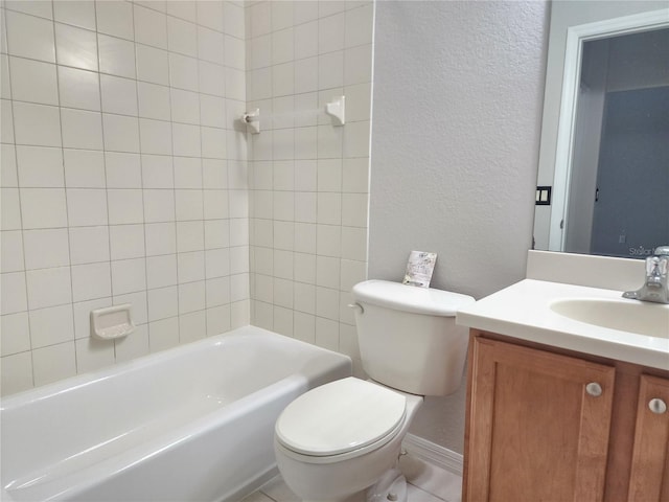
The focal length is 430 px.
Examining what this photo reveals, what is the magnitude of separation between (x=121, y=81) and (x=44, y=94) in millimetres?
299

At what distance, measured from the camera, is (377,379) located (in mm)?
1617

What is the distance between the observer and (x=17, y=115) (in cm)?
152

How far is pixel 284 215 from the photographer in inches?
85.5

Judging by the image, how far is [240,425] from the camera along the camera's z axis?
149 cm

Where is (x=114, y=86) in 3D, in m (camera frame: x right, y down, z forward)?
(-0.90, -0.67, 1.75)

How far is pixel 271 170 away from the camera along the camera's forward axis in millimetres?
2205

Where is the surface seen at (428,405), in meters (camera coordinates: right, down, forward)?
(0.39, 0.65, 1.80)

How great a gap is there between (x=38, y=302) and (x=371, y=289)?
4.17ft

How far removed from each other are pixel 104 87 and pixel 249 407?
4.53 ft

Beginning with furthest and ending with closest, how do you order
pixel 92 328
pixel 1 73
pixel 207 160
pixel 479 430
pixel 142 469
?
1. pixel 207 160
2. pixel 92 328
3. pixel 1 73
4. pixel 142 469
5. pixel 479 430

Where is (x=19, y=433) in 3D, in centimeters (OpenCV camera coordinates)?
(-109, 63, 148)

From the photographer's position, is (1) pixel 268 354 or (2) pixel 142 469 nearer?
(2) pixel 142 469

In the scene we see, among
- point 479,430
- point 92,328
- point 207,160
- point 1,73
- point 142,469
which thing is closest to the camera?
point 479,430

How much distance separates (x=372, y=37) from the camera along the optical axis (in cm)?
176

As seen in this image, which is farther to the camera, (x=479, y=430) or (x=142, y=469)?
(x=142, y=469)

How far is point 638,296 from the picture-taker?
119cm

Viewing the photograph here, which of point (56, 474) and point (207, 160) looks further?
point (207, 160)

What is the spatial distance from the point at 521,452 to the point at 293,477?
0.61m

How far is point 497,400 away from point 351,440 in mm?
422

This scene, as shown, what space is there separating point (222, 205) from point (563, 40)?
162 cm

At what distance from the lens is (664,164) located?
1.24 metres

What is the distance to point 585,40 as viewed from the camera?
1.34 m
